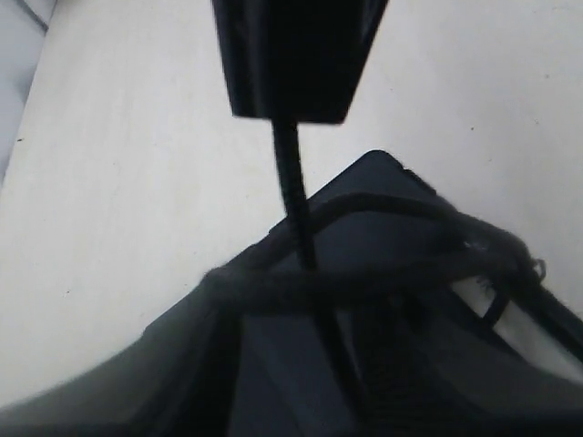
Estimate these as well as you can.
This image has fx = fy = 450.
**Question:** How much is the distance from the spot at pixel [311, 127] to the spot at pixel [17, 65], in cm?
**Answer:** 50.7 cm

**Question:** Which is the more faraway one, the spot at pixel [329, 167] or the spot at pixel [192, 130]?
**Answer:** the spot at pixel [192, 130]

**Question:** depth check: the spot at pixel [17, 65] vs the spot at pixel [182, 205], which is farther
**Answer:** the spot at pixel [17, 65]

**Question:** distance camera the spot at pixel [311, 127]
In cm, please.
**Answer:** 43.6 cm

**Question:** Who's closer to the camera, the spot at pixel [253, 182] or the spot at pixel [464, 181]?
**Answer:** the spot at pixel [464, 181]

**Question:** How far is the spot at pixel [253, 182] away from the spot at pixel [182, 205], in cm?
**Answer:** 7.7 cm

**Question:** Determine the distance from the spot at pixel [464, 181] to the spot at pixel [329, 167]. In cm, please.
**Answer:** 11.4 cm

